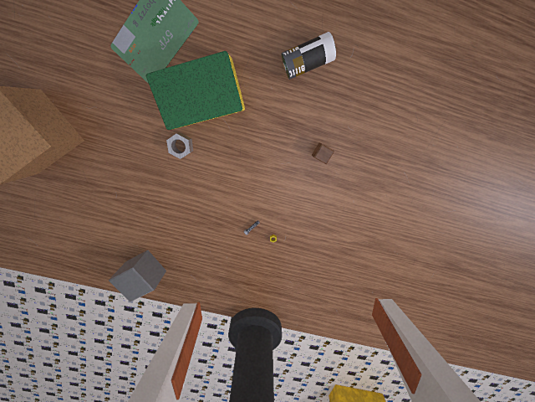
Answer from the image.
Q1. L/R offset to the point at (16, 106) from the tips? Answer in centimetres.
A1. 25.7 centimetres left

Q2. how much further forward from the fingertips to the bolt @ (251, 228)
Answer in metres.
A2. about 0.191 metres

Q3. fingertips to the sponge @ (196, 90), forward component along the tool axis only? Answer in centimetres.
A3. about 16.7 centimetres

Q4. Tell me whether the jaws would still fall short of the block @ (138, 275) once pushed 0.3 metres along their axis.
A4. no

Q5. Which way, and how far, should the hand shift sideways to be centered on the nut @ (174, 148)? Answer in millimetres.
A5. 122 millimetres left

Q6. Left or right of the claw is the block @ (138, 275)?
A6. left

